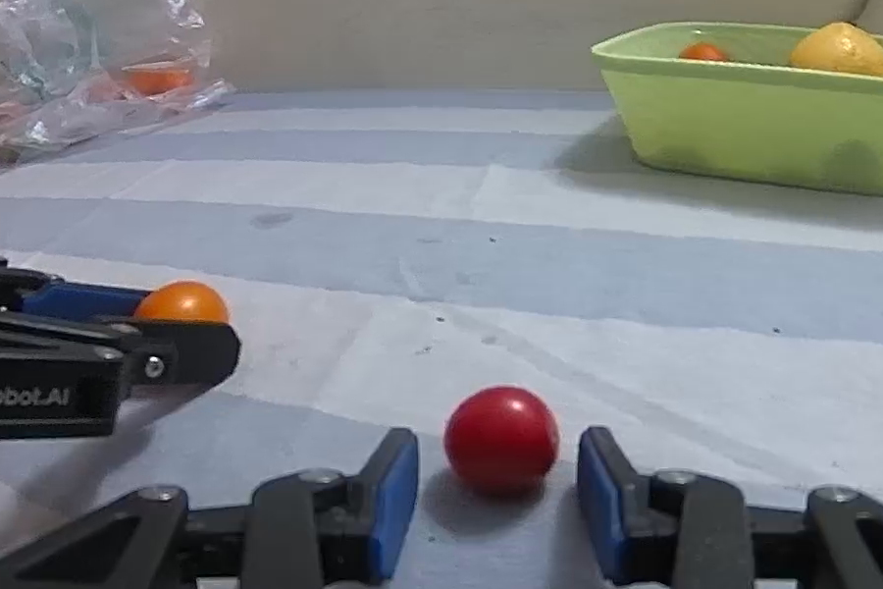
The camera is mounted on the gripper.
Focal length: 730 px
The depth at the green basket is 30 centimetres.
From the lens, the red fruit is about 15 centimetres away.
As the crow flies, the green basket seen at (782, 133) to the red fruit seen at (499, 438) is 22 centimetres.
